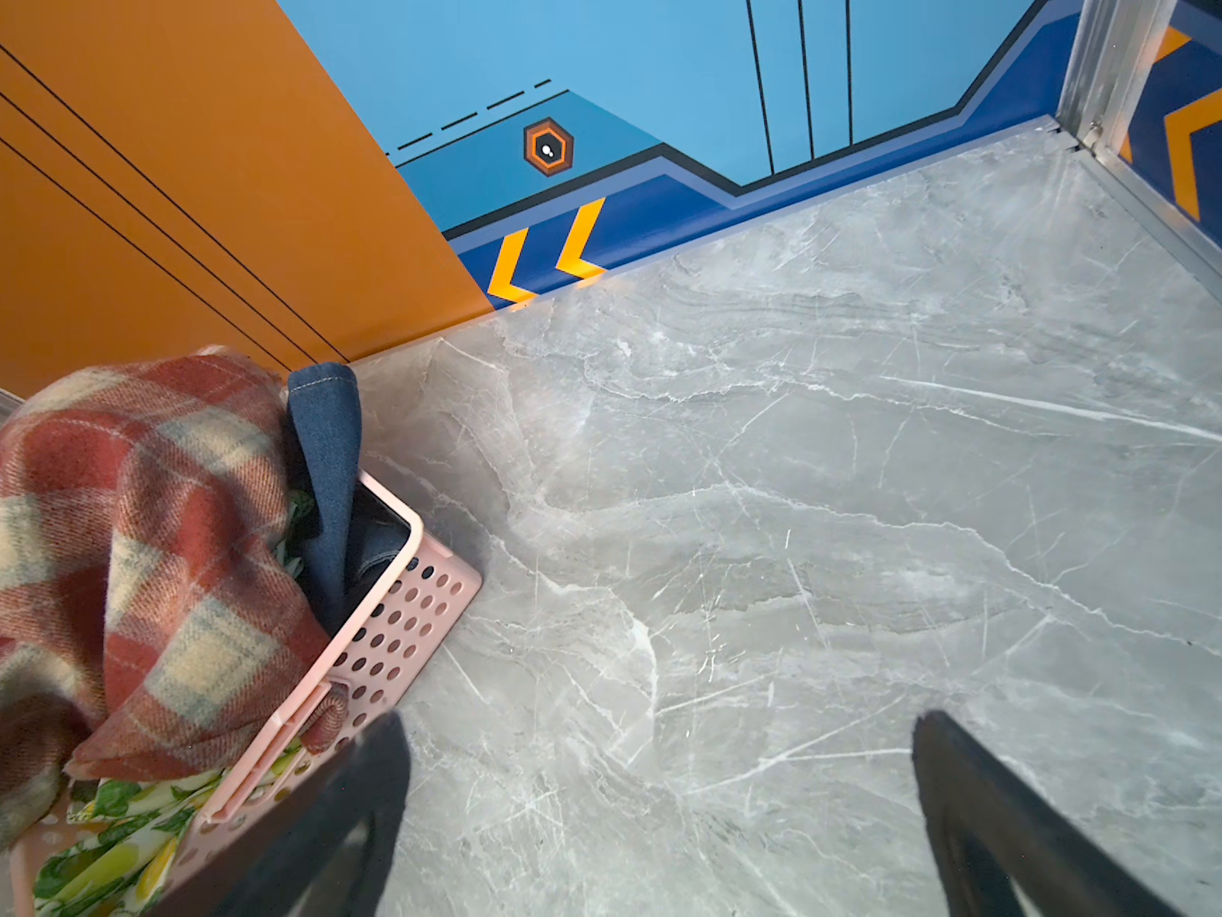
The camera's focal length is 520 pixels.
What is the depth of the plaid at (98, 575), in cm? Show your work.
True span ≈ 22.2 cm
Endpoints: (61, 380), (139, 781)
Apparent span = √((139 - 61)² + (781 - 380)²) = 409 px
Depth = focal length × true span / apparent span = 520 × 22.2 / 409 = 28.2 cm
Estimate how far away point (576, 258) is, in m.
0.542
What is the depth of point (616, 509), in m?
0.368
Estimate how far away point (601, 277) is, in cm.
54.3
